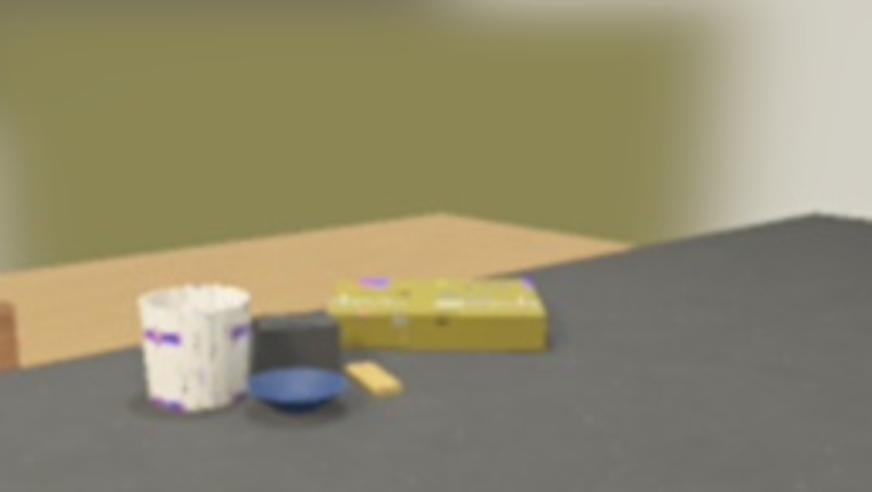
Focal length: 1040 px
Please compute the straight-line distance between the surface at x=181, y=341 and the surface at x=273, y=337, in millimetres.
102 millimetres
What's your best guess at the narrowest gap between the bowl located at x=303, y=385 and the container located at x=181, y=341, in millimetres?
13 millimetres
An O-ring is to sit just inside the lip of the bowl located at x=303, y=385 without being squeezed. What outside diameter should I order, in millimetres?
77 millimetres
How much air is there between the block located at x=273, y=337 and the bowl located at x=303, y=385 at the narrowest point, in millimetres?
34 millimetres
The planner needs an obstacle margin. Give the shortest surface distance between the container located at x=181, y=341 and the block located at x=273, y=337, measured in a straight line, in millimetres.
16 millimetres
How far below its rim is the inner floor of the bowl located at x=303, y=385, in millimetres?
16 millimetres
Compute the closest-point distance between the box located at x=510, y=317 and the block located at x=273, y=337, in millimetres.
39 millimetres
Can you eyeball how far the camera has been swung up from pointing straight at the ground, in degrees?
80 degrees
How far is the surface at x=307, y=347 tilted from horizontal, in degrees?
90 degrees
